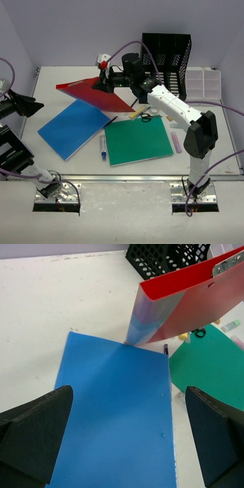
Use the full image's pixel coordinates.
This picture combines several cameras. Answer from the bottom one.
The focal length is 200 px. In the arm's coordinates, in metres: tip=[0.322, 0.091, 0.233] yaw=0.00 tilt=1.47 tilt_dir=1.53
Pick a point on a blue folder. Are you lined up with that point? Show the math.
Blue folder: at (118, 411)
Spot straight below the gripper: (78, 449)
Error right in the image ~ 0.065 m
Error up in the image ~ 0.075 m
Image right, in the arm's axes = (cos(yaw), sin(yaw)) = (cos(0.00), sin(0.00)) = (1.000, 0.000)
Image up, in the arm's axes = (-sin(yaw), cos(yaw)) = (0.000, 1.000)
Move = error right * image right + error up * image up = 0.065 * (1.000, 0.000) + 0.075 * (0.000, 1.000) = (0.065, 0.075) m
New position = tip + move = (0.322, 0.091) + (0.065, 0.075) = (0.387, 0.166) m
Distance to move = sqrt(0.065**2 + 0.075**2) = 0.099 m
Lined up (within 0.02 m)? 0.099 >= 0.02, so no
